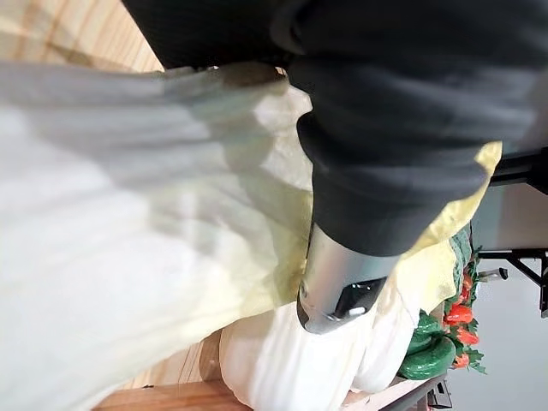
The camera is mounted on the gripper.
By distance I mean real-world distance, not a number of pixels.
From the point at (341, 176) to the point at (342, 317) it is 5.2 centimeters.
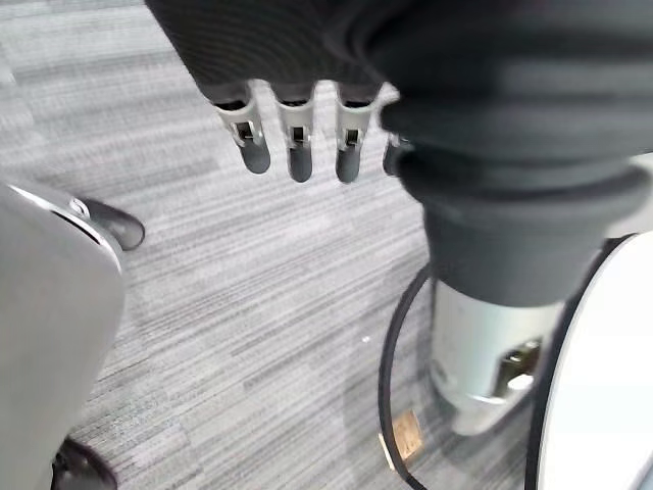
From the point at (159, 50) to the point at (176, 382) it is 56.5 centimeters.
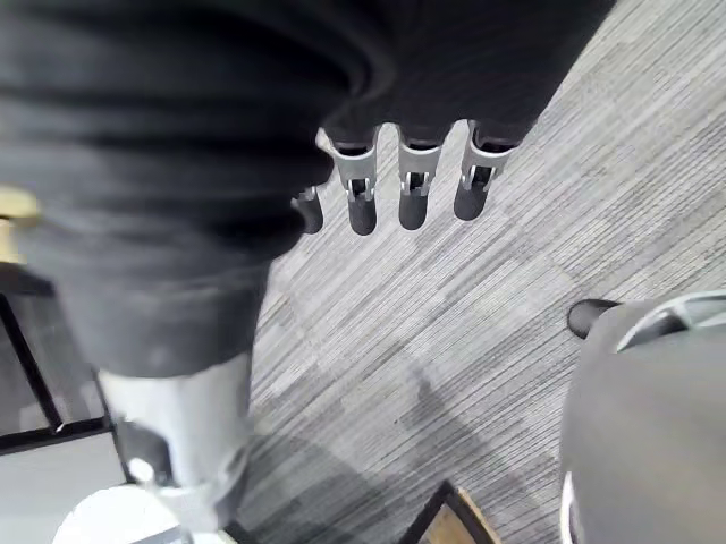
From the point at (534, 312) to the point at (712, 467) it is 50.9 centimeters.
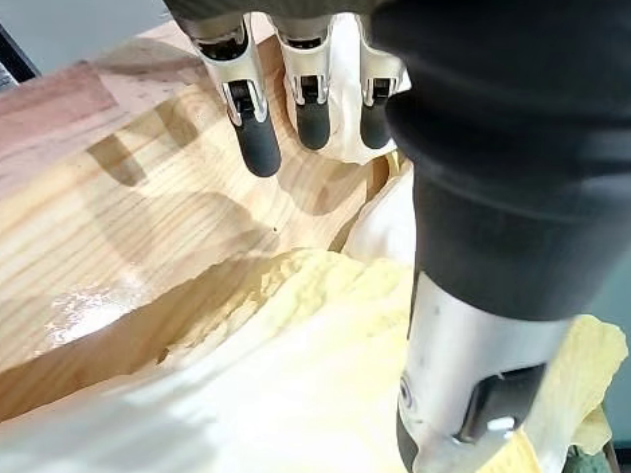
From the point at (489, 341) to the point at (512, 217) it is 2.8 centimeters.
